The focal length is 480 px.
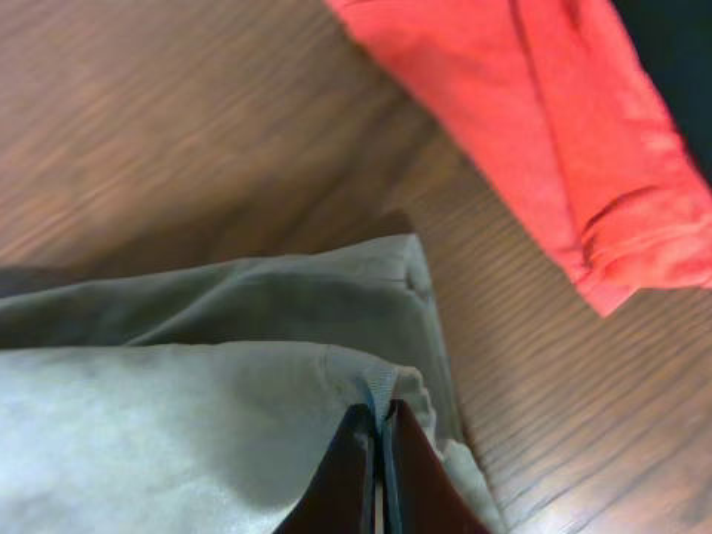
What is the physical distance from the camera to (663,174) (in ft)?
0.64

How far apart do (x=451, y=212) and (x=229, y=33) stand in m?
0.14

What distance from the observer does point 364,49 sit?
231 millimetres

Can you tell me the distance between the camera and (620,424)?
20.1cm

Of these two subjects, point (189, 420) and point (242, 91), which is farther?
point (242, 91)

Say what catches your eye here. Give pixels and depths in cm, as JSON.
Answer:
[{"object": "red garment", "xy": [545, 134], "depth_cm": 21.0}]

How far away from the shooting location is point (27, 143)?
0.26 meters

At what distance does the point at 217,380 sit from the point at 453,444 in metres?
0.10

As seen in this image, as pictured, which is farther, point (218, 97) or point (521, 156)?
point (218, 97)

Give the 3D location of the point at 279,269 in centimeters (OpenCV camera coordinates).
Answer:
(-3.5, 0.1, 22.1)

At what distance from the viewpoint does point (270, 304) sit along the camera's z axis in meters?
0.22

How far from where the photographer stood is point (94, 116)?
10.02 inches

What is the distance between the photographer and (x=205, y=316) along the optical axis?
0.739ft

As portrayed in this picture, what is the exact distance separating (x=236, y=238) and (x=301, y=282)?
4.4 centimetres

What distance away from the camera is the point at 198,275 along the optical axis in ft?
0.77

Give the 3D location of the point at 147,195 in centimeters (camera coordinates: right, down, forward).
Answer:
(-10.5, -3.6, 24.6)

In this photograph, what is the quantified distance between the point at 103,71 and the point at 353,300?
0.593 ft
